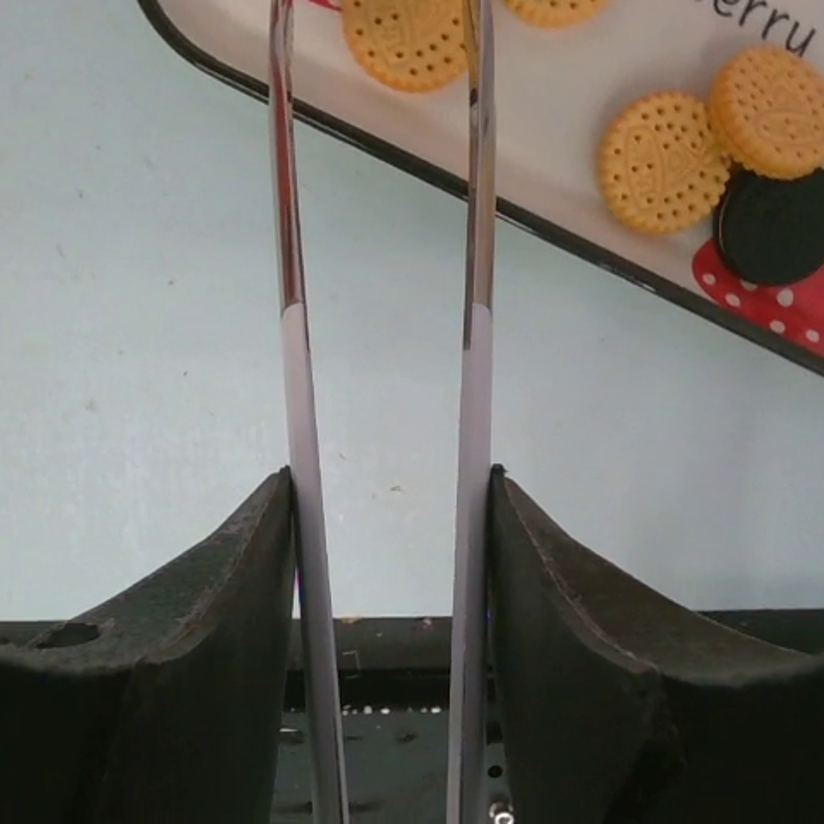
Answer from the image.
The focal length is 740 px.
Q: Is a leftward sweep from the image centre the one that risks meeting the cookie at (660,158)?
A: no
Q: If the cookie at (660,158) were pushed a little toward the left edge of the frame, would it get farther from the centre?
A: no
